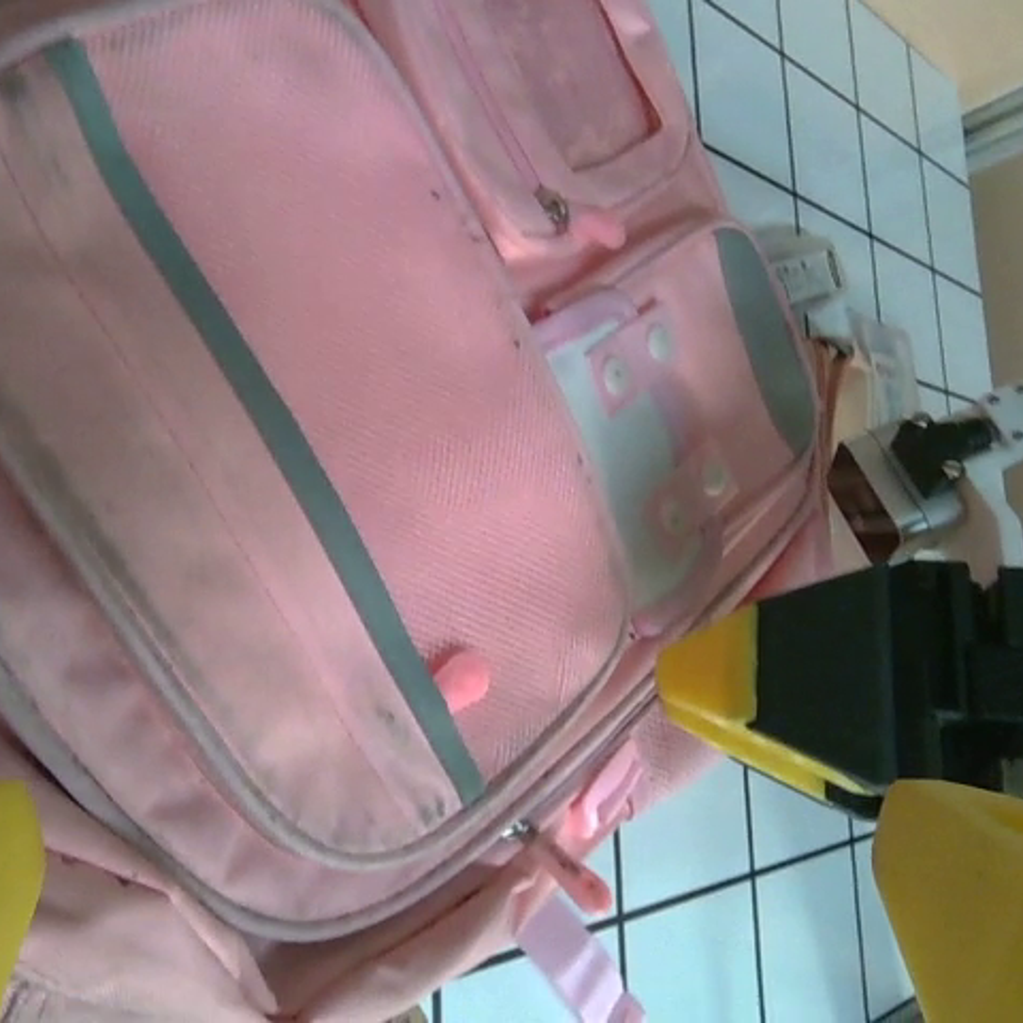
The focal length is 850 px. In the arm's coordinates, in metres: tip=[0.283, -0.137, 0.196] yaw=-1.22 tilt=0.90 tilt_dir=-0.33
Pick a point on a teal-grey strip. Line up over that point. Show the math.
Teal-grey strip: pixel (69, 58)
Spot straight below the gripper: (129, 756)
Gap right in the image ≈ -0.027 m
Gap up in the image ≈ 0.150 m
Image right, in the arm's axes = (cos(yaw), sin(yaw)) = (cos(-1.22), sin(-1.22)) = (0.344, -0.939)
Image up, in the arm's axes = (-sin(yaw), cos(yaw)) = (0.939, 0.344)
Move = gap right * image right + gap up * image up = -0.027 * (0.344, -0.939) + 0.150 * (0.939, 0.344) = (0.132, 0.077) m
New position = tip + move = (0.283, -0.137) + (0.132, 0.077) = (0.415, -0.060) m
Distance to move = sqrt(0.132^2 + 0.077^2) = 0.153 m
Lined up before moving (within 0.02 m)? 0.153 >= 0.02, so no
